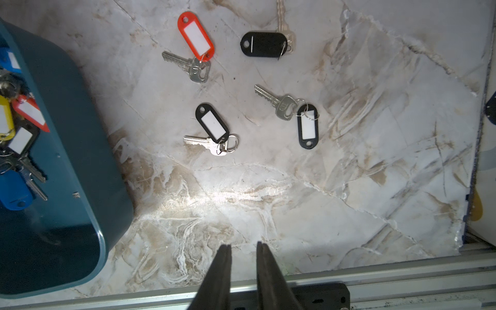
Compared with the fingertips, the red key tag at (190, 27) sits off to the side by 5.9 centimetres to the left.
Along the camera's viewing axis, the red key tag at (190, 27) is 18.1 centimetres out.
Aligning the fingers with the red key tag at (190, 27), as seen in the wrist camera, takes a vertical move of 11.7 centimetres up.
